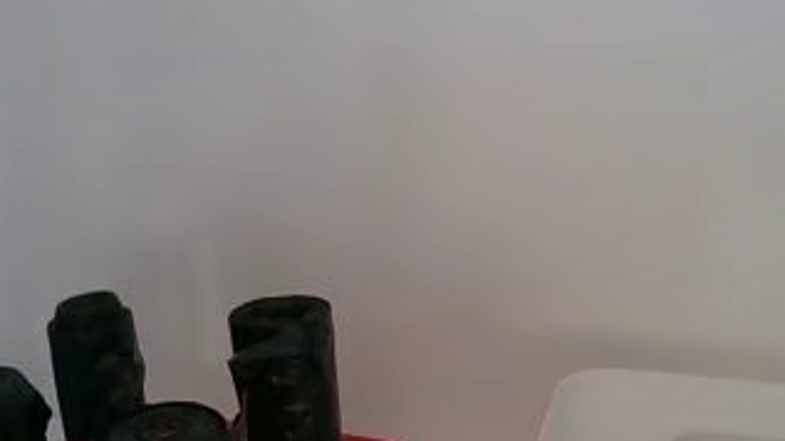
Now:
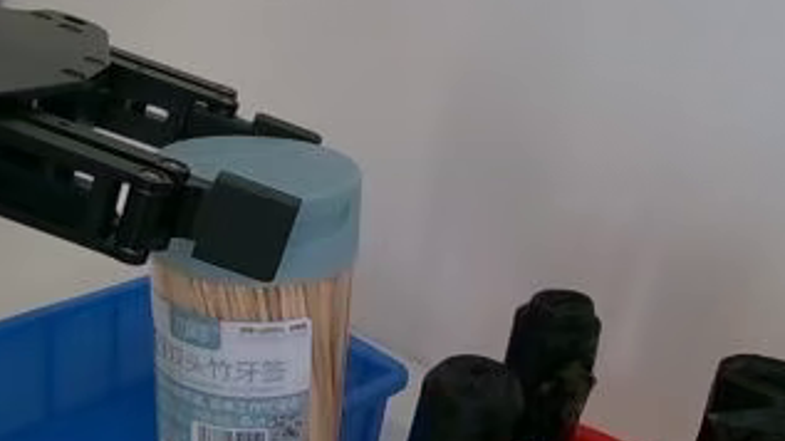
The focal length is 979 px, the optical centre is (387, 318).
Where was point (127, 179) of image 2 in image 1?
moved
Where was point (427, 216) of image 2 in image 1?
[2, 274]
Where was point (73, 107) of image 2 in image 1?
out of view
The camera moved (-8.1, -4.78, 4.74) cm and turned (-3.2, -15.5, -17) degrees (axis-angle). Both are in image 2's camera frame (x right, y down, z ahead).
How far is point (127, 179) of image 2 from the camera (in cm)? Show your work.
In image 1: it moved, so can't triangulate
Depth ≈ 18.4 cm
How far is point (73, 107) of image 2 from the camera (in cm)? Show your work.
In image 1: out of view, so can't triangulate
Depth ≈ 21.2 cm
